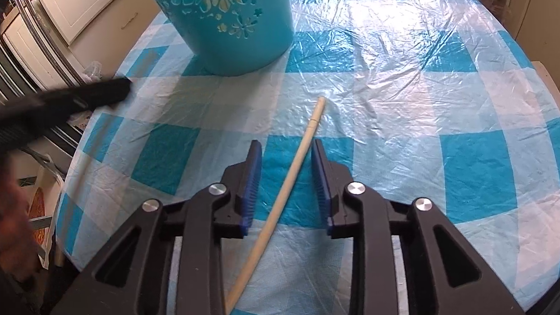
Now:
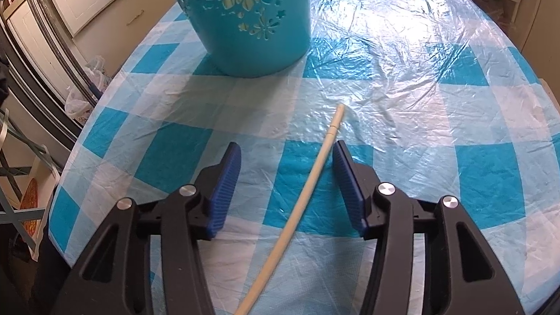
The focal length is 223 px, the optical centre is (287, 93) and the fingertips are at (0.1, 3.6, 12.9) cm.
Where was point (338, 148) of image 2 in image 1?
[314, 145]
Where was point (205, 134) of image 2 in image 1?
[193, 133]
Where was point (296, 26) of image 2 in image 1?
[276, 23]
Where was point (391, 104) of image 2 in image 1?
[373, 95]
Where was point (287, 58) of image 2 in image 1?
[269, 54]
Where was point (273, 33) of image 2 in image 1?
[252, 32]
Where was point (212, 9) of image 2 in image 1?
[191, 13]
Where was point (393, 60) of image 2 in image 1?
[376, 50]
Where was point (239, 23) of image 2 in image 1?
[218, 24]
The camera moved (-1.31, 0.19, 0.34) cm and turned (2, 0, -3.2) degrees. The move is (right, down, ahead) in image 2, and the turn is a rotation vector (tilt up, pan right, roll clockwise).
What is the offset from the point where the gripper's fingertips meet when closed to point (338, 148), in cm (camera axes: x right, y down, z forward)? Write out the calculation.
Same point in image 1: (314, 145)
Lens distortion: small
Without the rotation = (314, 145) rotated by (-2, 0, 3.2) degrees = (311, 155)
Parallax in x = 311 - 338 = -27 px
Pixels from centre = 311 - 287 = 24 px
Depth = (focal length * move right - pixels from centre * move ahead) / parallax = (223 * (-1.31) - 24 * 0.34) / (-27) = (-292.13 - 8.16) / (-27) = -300.29 / (-27) = 11.1 cm
Right of the camera: about 2.7 cm
Down from the camera: about 2.9 cm
From the fingertips = (right, down, depth) - fingertips = (2.7, 2.9, 11.1) - (0.1, 3.6, 12.9) = (2.6, -0.7, -1.8) cm
Between the fingers? maybe
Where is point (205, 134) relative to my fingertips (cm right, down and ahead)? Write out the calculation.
Same point in image 1: (193, 133)
Lens distortion: too large to triangulate
Depth by eye: about 15.3 cm
Right of the camera: about -6.0 cm
Down from the camera: about 3.0 cm
From the fingertips = (right, down, depth) - fingertips = (-6.0, 3.0, 15.3) - (0.1, 3.6, 12.9) = (-6.1, -0.6, 2.4) cm
Between the fingers? no
